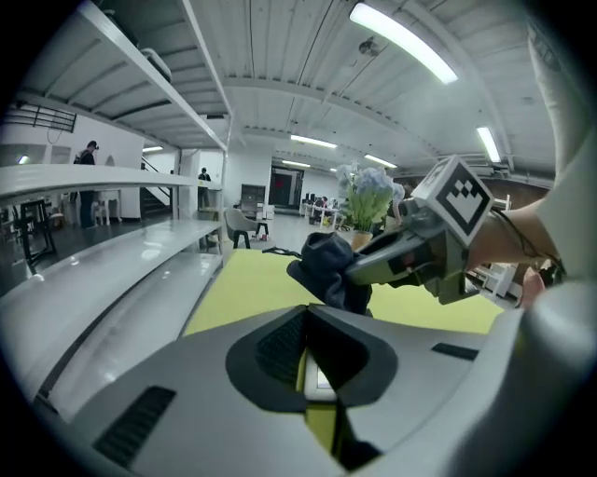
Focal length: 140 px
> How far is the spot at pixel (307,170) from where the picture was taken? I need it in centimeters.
In camera coordinates, the spot at pixel (307,170) has a depth of 459.4 cm.
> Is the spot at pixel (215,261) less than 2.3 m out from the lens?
Yes
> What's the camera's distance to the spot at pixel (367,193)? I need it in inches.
The depth of the spot at pixel (367,193) is 12.0 in.
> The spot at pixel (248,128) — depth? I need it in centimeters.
The spot at pixel (248,128) is at a depth of 314.8 cm.
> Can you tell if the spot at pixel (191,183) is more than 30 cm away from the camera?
Yes
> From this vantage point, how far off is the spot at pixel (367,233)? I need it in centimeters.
The spot at pixel (367,233) lies at roughly 31.0 cm from the camera.
